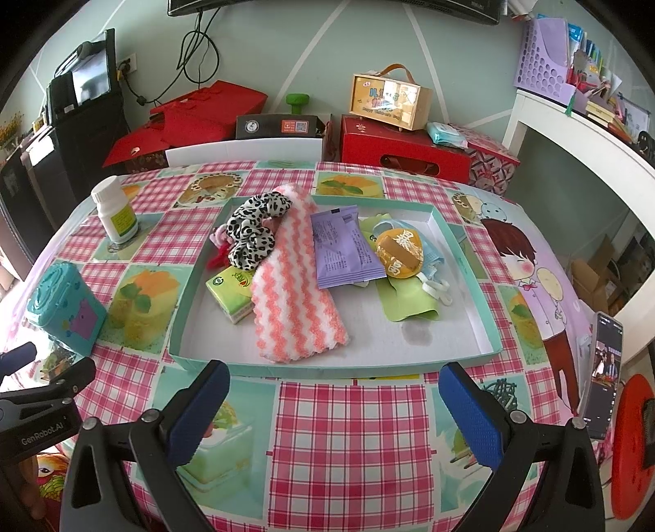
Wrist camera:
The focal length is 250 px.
how far away is the surface at (x=518, y=131) from the camera in this shot
I need it in cm. Don't use digits.
Answer: Fifty-one centimetres
Is it the blue face mask near (x=430, y=252) or the leopard-print scrunchie near (x=249, y=233) that's farther from the camera?
Answer: The blue face mask
Which is closest to the camera between the shallow teal tray near (x=467, y=266) and the pink-and-white wavy cloth near (x=293, y=295)?
Answer: The pink-and-white wavy cloth
Depth to the green tissue pack near (x=231, y=293), please. I need it in cm. Don't use digits.
Answer: Twenty-one centimetres
What is the distance between the camera and the purple packet near (x=342, y=252)? I need it in cm. Don't use digits.
Answer: Twenty-four centimetres
